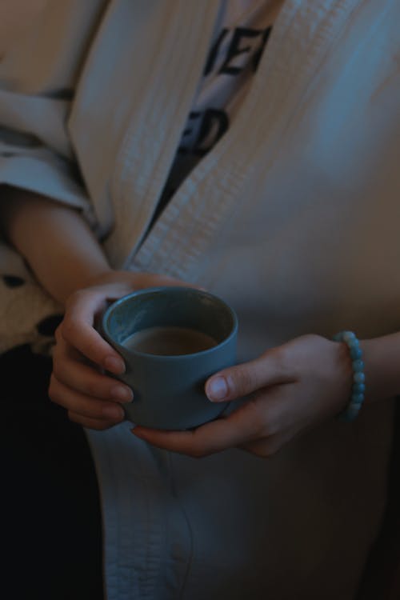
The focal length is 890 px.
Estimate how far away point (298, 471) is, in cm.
66.6
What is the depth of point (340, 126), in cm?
63.1
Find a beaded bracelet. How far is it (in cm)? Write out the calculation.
Pixel: (356, 375)
Edge pixels: (351, 331), (354, 418)
Size in pixels = √((354 - 351)² + (418 - 331)²) = 87 px
Actual size ≈ 5.8 cm
Depth = focal length · actual size / size in pixels = 890 · 5.8 / 87 = 59.3 cm
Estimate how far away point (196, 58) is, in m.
0.702
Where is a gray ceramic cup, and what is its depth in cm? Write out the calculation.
Pixel: (176, 372)
Edge pixels: (170, 287), (174, 428)
Size in pixels = √((174 - 170)² + (428 - 287)²) = 141 px
Actual size ≈ 8.5 cm
Depth = focal length · actual size / size in pixels = 890 · 8.5 / 141 = 53.7 cm
